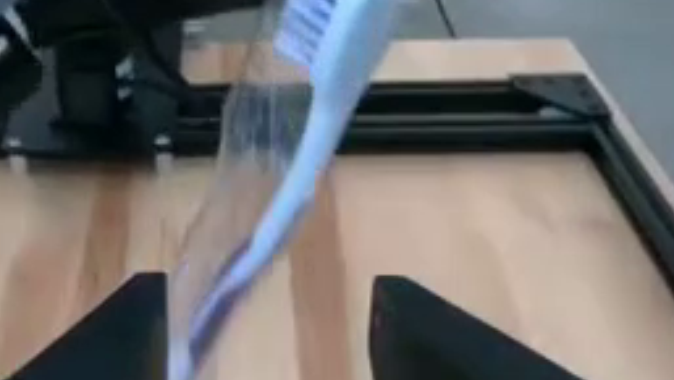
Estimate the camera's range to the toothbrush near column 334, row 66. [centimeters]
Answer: 14.3 centimeters
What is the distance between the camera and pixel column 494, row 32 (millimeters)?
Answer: 2642 millimeters
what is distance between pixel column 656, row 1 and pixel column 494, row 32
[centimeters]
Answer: 60.0 centimeters
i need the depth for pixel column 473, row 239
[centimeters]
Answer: 57.2 centimeters
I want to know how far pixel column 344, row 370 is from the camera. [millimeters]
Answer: 473 millimeters
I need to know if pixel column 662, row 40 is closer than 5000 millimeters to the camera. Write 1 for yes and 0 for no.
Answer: 1
